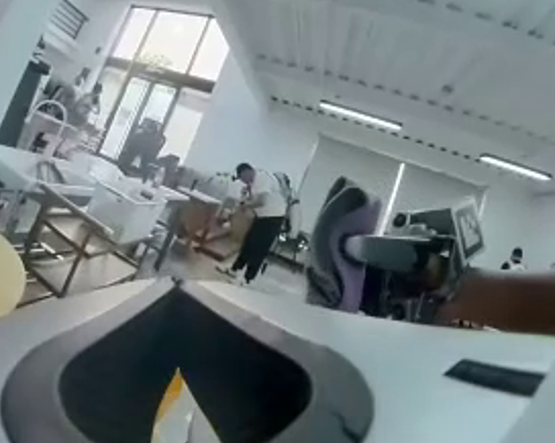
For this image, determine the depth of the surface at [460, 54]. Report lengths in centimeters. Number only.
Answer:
265.1
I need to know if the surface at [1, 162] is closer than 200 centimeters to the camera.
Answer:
yes
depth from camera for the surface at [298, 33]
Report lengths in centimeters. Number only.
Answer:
308.0
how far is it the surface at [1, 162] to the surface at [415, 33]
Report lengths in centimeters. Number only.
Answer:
328.0
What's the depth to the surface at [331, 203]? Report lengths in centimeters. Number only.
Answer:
30.0
